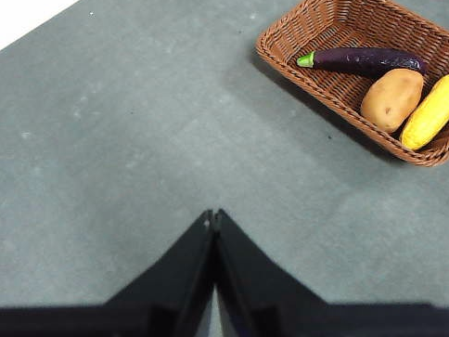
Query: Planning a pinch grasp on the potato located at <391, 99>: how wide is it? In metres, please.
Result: 0.058 metres
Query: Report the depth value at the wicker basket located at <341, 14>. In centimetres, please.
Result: 67.5 centimetres
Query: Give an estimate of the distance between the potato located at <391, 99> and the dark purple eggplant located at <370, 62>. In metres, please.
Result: 0.081 metres
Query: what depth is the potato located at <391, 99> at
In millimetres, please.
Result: 524 millimetres
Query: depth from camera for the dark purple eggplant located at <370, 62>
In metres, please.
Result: 0.581 metres
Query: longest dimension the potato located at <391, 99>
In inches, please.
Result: 3.4 inches
